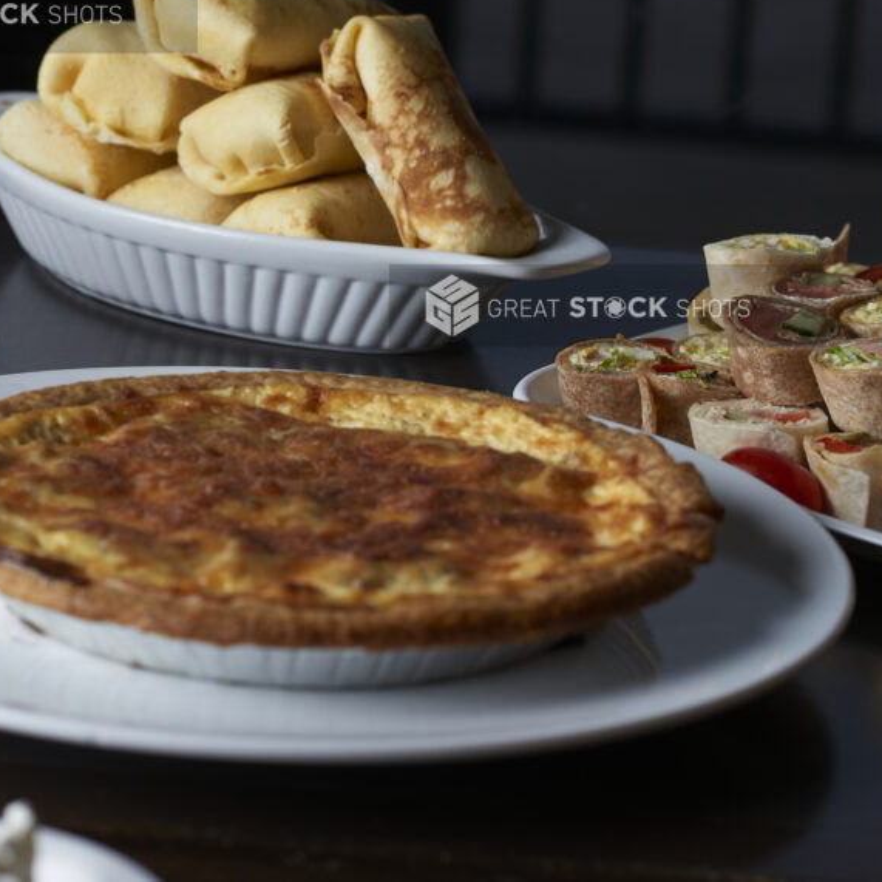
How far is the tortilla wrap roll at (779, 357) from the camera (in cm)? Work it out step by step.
Edge pixels: (723, 325), (837, 325)
Actual span ≈ 3.5 cm
Span in pixels = 837 - 723 = 114 px
Focal length ≈ 3950 px
Depth = focal length × actual span / span in pixels = 3950 × 3.5 / 114 = 121.3 cm
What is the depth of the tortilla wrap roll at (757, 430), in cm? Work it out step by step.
Edge pixels: (688, 421), (828, 430)
Actual span ≈ 4.2 cm
Span in pixels = √((828 - 688)² + (430 - 421)²) = 140 px
Depth = focal length × actual span / span in pixels = 3950 × 4.2 / 140 = 118.5 cm
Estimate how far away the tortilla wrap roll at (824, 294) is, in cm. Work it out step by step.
Edge pixels: (772, 290), (877, 294)
Actual span ≈ 3.4 cm
Span in pixels = √((877 - 772)² + (294 - 290)²) = 105 px
Depth = focal length × actual span / span in pixels = 3950 × 3.4 / 105 = 127.9 cm
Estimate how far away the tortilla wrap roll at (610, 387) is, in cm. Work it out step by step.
Edge pixels: (563, 403), (668, 348)
Actual span ≈ 3.7 cm
Span in pixels = √((668 - 563)² + (403 - 348)²) = 119 px
Depth = focal length × actual span / span in pixels = 3950 × 3.7 / 119 = 122.8 cm
